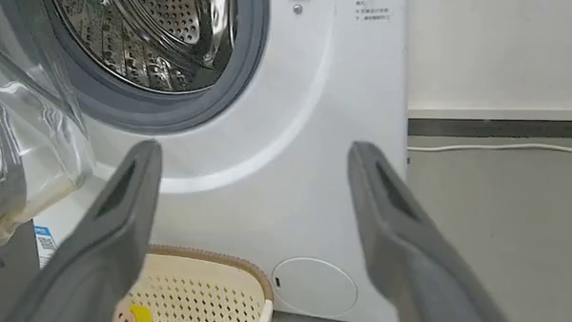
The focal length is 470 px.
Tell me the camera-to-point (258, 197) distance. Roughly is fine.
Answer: 57 cm
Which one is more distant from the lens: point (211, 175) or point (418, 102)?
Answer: Point (418, 102)
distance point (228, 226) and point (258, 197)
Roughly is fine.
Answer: 7 cm
